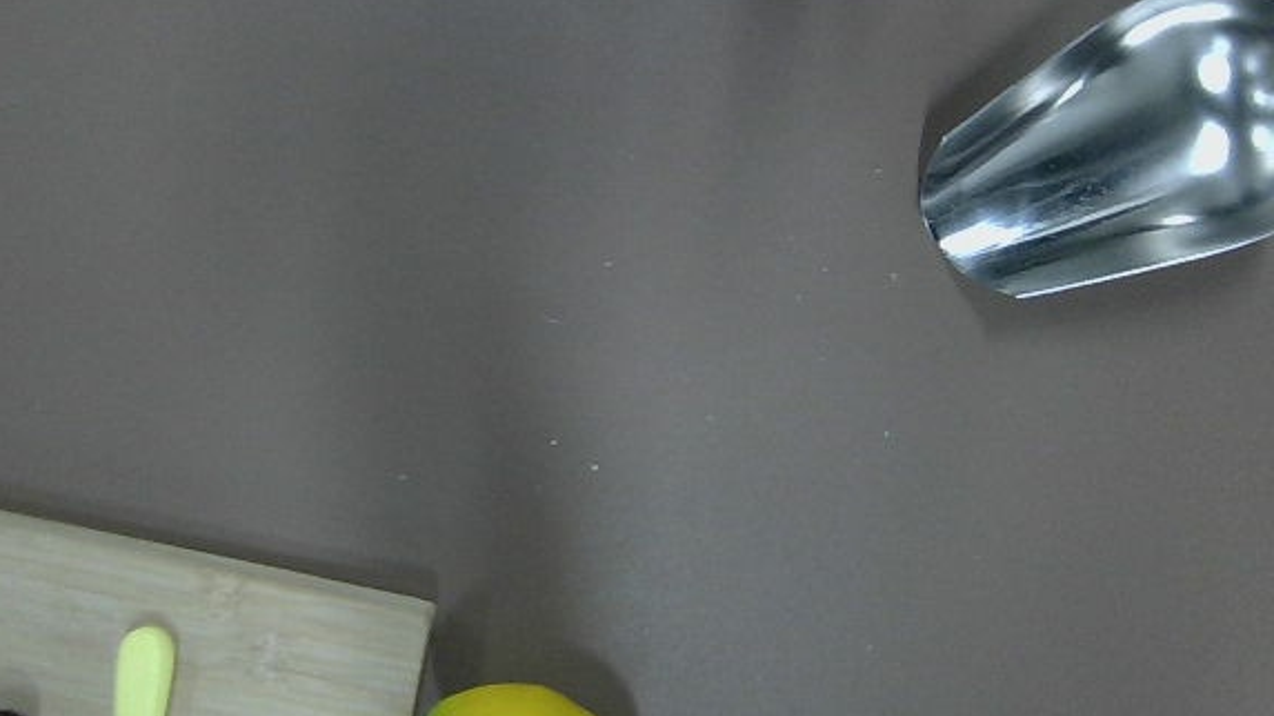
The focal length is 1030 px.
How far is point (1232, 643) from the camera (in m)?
0.41
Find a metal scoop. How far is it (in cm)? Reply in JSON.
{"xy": [1119, 163], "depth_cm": 38.6}
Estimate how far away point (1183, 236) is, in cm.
38.4
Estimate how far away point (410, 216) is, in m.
0.43
